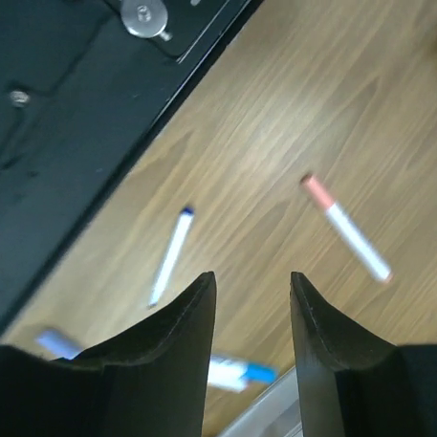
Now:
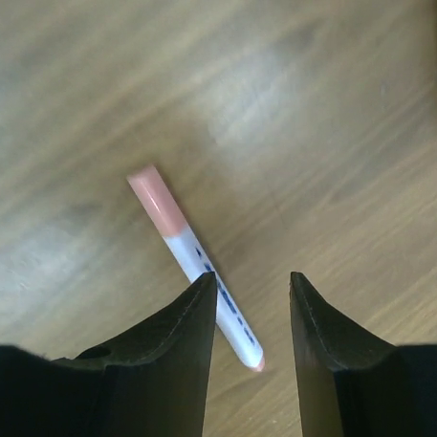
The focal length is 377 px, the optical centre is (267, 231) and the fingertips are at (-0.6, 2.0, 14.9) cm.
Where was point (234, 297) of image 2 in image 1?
[365, 238]
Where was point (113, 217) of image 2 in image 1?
[296, 205]
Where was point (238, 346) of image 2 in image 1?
[372, 270]
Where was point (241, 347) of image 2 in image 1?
[374, 270]
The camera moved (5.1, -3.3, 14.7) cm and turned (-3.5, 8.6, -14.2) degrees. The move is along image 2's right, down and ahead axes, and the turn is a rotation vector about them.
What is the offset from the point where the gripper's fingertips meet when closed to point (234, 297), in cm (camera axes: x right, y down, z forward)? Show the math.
Same point in image 1: (365, 238)
Lens distortion: small
With the camera's turn undone = (365, 238) rotated by (3.5, -8.6, 14.2) degrees = (305, 232)
Parallax in x = 305 − 234 = 71 px
Pixels from centre = 305 − 267 = 38 px
Depth = (focal length × move right − pixels from centre × move ahead) ÷ parallax = (377 × 5.1 − 38 × 14.7) ÷ 71 = (1922.7 − 558.6) ÷ 71 = 1364.1 ÷ 71 = 19.2 cm
Right of the camera = (x − centre x) × depth ÷ focal length = (234 − 267) × 19.2 ÷ 377 = -1.7 cm
Down from the camera = (y − centre y) × depth ÷ focal length = (297 − 231) × 19.2 ÷ 377 = 3.4 cm
Offset = (right, down, depth) − fingertips = (-1.7, 3.4, 19.2) − (-0.6, 2.0, 14.9) = (-1.1, 1.4, 4.3) cm
Is that point where the fingertips would close? no
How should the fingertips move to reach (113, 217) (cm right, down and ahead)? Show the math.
Same point in image 1: (296, 205)
Lens distortion: small
With the camera's turn undone = (296, 205) rotated by (3.5, -8.6, 14.2) degrees = (248, 183)
Parallax in x = 248 − 113 = 135 px
Pixels from centre = 248 − 267 = -19 px
Depth = (focal length × move right − pixels from centre × move ahead) ÷ parallax = (377 × 5.1 − (-19) × 14.7) ÷ 135 = (1922.7 − (-279.3)) ÷ 135 = 2202 ÷ 135 = 16.3 cm
Right of the camera = (x − centre x) × depth ÷ focal length = (113 − 267) × 16.3 ÷ 377 = -6.7 cm
Down from the camera = (y − centre y) × depth ÷ focal length = (217 − 231) × 16.3 ÷ 377 = -0.6 cm
Offset = (right, down, depth) − fingertips = (-6.7, -0.6, 16.3) − (-0.6, 2.0, 14.9) = (-6.1, -2.6, 1.4) cm
Is that point where the fingertips would close? no
